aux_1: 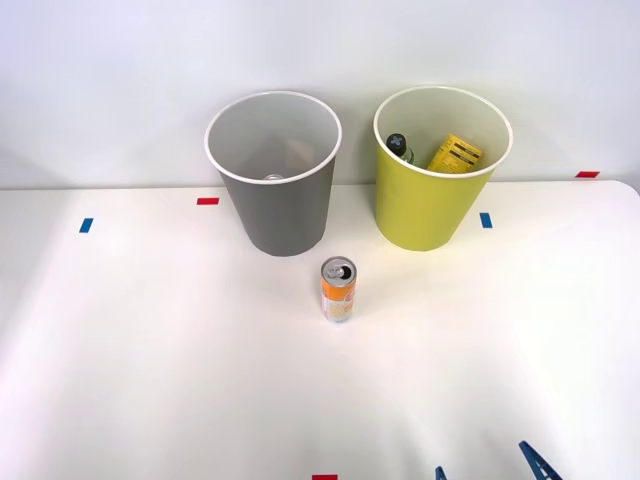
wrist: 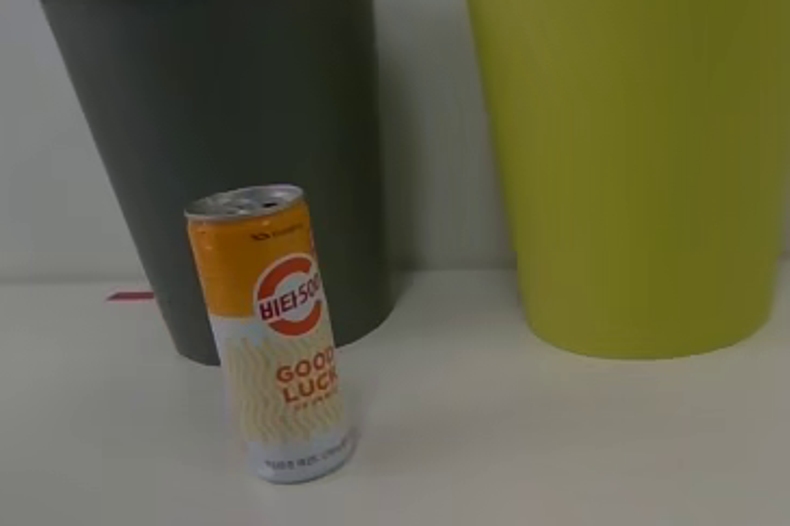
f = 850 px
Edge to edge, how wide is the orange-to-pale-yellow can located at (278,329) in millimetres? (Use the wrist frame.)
51mm
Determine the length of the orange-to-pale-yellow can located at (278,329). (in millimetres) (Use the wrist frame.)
140mm
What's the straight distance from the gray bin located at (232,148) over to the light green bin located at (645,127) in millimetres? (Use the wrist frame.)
232mm
